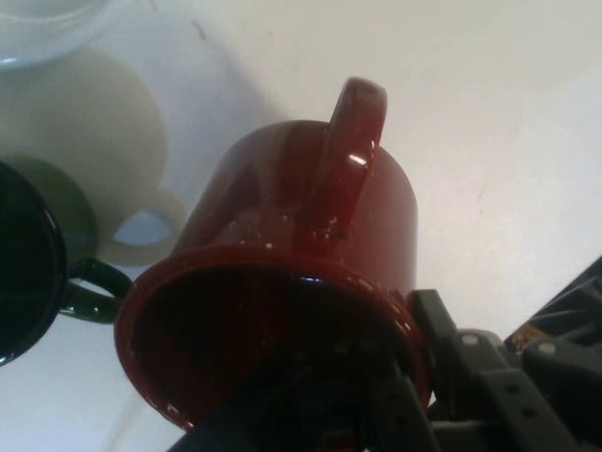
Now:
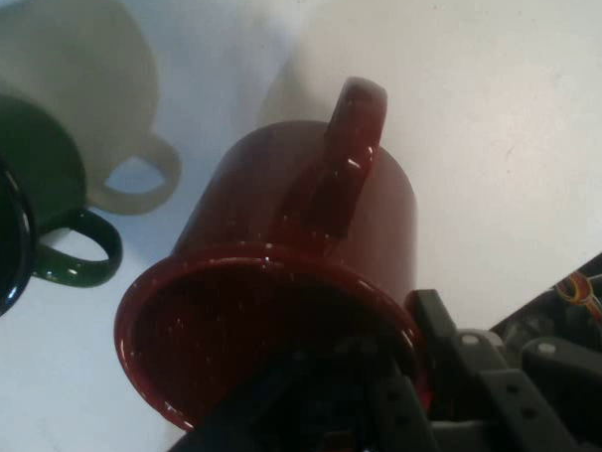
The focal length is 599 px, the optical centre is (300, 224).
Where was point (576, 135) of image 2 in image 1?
[535, 179]
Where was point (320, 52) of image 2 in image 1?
[311, 112]
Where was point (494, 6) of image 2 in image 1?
[456, 71]
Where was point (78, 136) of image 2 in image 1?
[91, 193]
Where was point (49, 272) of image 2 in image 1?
[73, 308]
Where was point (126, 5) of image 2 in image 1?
[140, 76]
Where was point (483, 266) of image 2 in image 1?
[466, 302]
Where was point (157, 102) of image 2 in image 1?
[166, 160]
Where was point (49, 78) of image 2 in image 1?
[66, 141]
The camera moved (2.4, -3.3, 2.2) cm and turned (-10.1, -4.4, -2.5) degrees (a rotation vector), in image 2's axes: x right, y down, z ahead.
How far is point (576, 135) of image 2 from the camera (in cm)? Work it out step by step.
Same point in image 1: (535, 179)
Lens distortion: small
With the camera's turn undone = (535, 179) rotated by (10.1, 4.4, 2.5) degrees = (602, 79)
Shift in y = 79 - 135 = -56 px
Pixels from centre = 79 - 224 = -145 px
Depth = (focal length * move down - pixels from centre * move ahead) / shift = (599 * (-3.3) - (-145) * 2.2) / (-56) = (-1976.7 - (-319)) / (-56) = -1657.7 / (-56) = 29.6 cm
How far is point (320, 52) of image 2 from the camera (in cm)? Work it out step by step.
Same point in image 1: (311, 112)
Lens distortion: small
With the camera's turn undone = (311, 112) rotated by (10.1, 4.4, 2.5) degrees = (367, -1)
Shift in y = -1 - 52 = -53 px
Pixels from centre = -1 - 224 = -225 px
Depth = (focal length * move down - pixels from centre * move ahead) / shift = (599 * (-3.3) - (-225) * 2.2) / (-53) = (-1976.7 - (-495)) / (-53) = -1481.7 / (-53) = 28.0 cm
